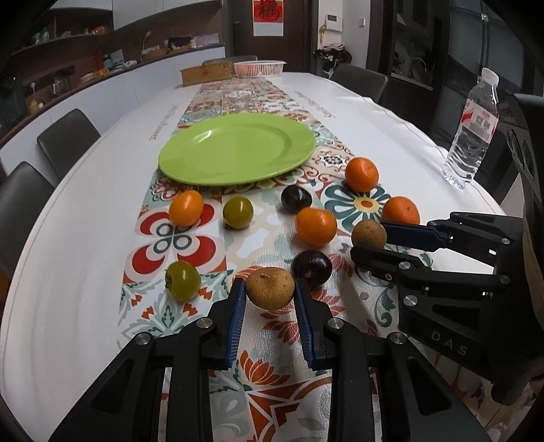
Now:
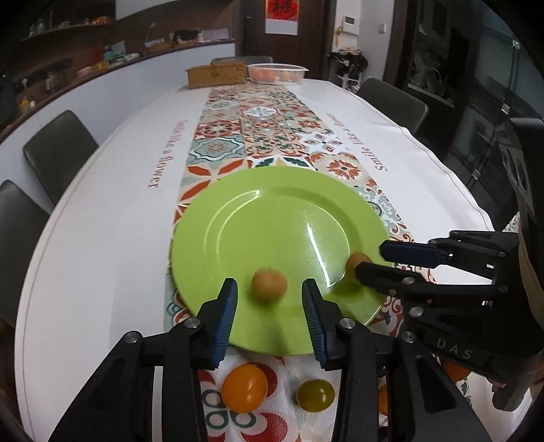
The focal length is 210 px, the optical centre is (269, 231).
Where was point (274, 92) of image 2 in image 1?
[255, 82]
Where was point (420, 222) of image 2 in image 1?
[358, 141]
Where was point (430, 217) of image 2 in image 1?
[371, 140]
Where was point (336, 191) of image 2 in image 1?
[278, 121]
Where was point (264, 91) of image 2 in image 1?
[245, 82]
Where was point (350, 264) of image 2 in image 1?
moved
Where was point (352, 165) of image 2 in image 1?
[303, 115]
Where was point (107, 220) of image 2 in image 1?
[117, 160]
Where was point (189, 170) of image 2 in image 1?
[179, 127]
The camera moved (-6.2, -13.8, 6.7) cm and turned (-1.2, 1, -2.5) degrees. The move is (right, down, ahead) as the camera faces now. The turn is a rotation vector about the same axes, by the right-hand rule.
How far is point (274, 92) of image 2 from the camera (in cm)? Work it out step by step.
Same point in image 1: (255, 82)
Lens distortion: too large to triangulate
Estimated depth ≈ 61.1 cm
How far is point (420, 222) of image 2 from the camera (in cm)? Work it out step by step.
Same point in image 1: (358, 141)
Lens distortion: too large to triangulate
Estimated depth ≈ 24.2 cm
